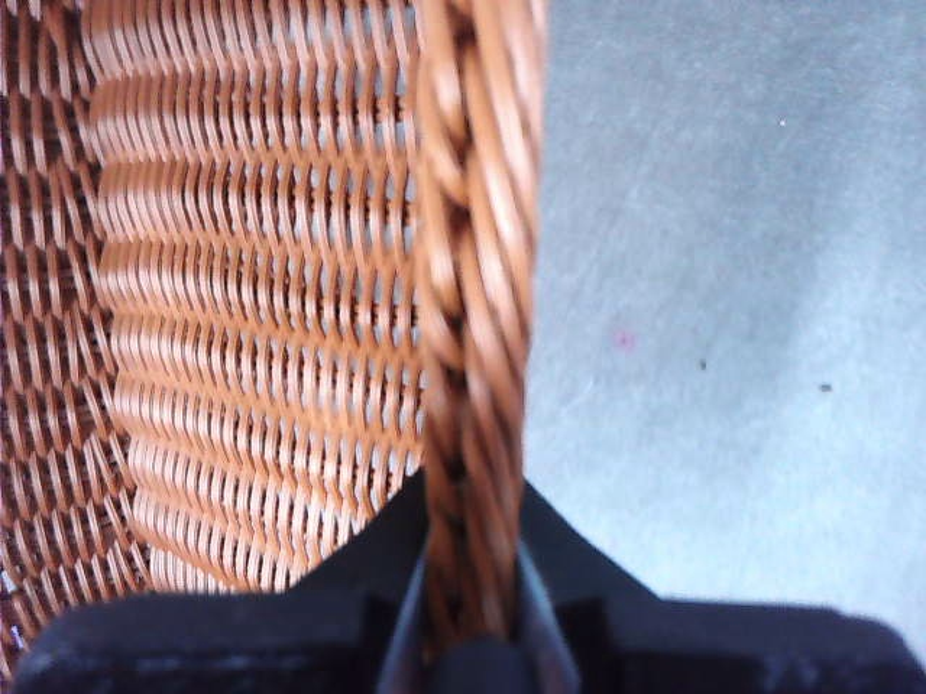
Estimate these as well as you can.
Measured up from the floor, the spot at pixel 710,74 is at 0.000 m.
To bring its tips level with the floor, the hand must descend 0.194 m.
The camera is 0.322 m above the floor.
